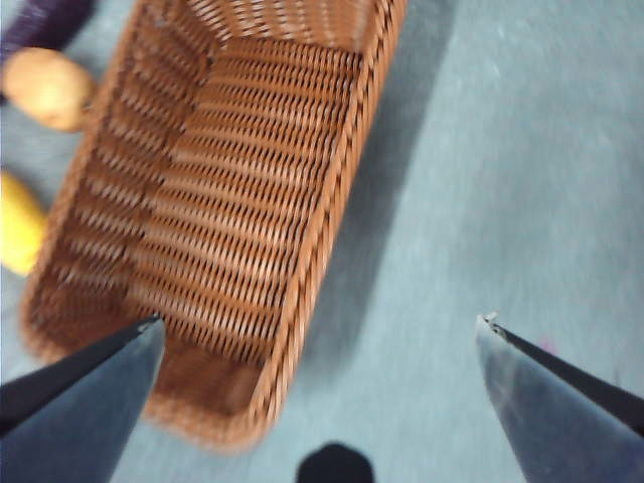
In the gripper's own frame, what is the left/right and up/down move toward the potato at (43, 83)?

left by 21.2cm, up by 5.9cm

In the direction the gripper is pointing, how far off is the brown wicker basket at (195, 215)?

about 19.4cm

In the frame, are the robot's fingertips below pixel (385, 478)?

no

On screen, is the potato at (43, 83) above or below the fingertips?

above

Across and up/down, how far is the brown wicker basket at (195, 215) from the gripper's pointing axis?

left by 9.6cm, down by 2.9cm

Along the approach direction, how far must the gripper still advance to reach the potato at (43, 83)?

about 24.2cm

